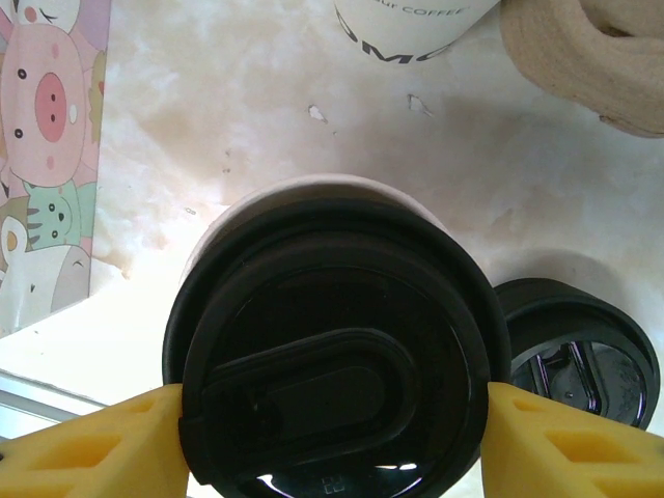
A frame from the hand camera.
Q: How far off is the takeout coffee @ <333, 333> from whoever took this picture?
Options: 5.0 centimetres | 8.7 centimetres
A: 8.7 centimetres
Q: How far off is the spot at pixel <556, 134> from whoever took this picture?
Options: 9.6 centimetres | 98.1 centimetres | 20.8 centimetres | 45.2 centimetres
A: 20.8 centimetres
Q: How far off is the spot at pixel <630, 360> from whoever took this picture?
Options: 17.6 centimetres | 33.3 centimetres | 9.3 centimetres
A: 17.6 centimetres
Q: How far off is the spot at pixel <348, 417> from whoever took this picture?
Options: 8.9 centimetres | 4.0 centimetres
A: 8.9 centimetres
